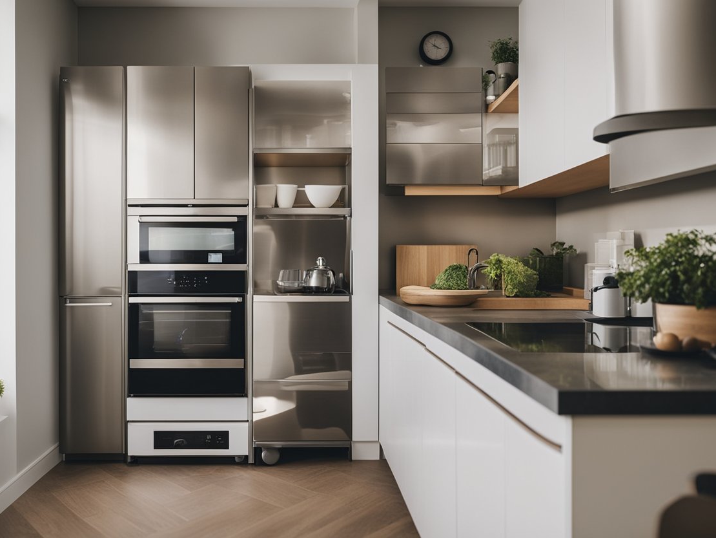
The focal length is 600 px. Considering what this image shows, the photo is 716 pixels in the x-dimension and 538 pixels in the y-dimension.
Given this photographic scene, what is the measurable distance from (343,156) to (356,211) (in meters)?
0.33

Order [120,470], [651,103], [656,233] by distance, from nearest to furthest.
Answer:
[651,103] → [656,233] → [120,470]

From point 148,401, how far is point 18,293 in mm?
854

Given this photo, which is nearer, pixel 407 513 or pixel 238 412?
pixel 407 513

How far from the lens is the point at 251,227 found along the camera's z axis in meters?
3.19

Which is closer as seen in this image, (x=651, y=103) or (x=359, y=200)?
(x=651, y=103)

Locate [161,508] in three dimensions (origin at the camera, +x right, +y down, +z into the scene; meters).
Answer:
(-0.87, 1.06, 2.63)

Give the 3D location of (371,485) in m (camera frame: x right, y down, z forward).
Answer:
(0.07, 1.05, 2.89)

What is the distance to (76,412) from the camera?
3.19 meters

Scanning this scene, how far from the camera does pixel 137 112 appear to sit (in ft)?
10.4

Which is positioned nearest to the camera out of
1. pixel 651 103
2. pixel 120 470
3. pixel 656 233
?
pixel 651 103

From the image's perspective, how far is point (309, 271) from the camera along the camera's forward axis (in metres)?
3.28

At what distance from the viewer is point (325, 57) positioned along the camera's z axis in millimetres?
3657

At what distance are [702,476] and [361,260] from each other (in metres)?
2.64

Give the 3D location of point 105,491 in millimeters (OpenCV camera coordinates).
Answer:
(-1200, 1055, 2839)

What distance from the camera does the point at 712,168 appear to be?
1.59 meters

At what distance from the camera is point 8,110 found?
2.72m

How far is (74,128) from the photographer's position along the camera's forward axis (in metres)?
3.17

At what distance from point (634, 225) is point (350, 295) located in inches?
56.7

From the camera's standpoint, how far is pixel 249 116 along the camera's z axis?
3.19m

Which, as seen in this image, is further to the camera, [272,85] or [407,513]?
[272,85]

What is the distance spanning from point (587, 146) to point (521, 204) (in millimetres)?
1607

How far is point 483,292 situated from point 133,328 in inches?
72.9
